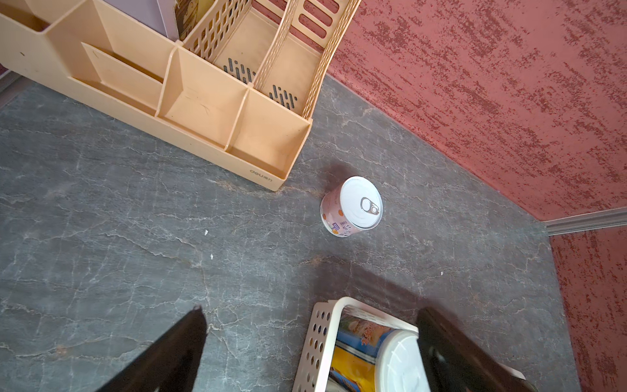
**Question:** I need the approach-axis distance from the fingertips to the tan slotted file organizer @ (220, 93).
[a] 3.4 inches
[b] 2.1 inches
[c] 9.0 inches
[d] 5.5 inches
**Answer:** [c] 9.0 inches

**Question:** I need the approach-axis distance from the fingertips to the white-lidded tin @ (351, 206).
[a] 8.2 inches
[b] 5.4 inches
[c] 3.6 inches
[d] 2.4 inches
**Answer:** [a] 8.2 inches

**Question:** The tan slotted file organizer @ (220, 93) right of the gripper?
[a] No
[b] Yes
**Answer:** [a] No

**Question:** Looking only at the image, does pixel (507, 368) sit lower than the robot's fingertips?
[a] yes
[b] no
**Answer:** [a] yes

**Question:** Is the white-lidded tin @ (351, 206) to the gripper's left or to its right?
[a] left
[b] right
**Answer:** [b] right

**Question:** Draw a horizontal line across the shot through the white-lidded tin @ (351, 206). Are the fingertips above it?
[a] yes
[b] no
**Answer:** [b] no

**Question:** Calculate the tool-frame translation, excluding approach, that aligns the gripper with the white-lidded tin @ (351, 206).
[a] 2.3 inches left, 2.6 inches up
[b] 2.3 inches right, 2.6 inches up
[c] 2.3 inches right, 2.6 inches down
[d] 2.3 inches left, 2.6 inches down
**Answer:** [c] 2.3 inches right, 2.6 inches down

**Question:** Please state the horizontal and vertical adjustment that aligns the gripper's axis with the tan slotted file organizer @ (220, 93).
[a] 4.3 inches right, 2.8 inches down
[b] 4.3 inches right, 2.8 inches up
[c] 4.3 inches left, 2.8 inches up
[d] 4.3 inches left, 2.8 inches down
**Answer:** [c] 4.3 inches left, 2.8 inches up

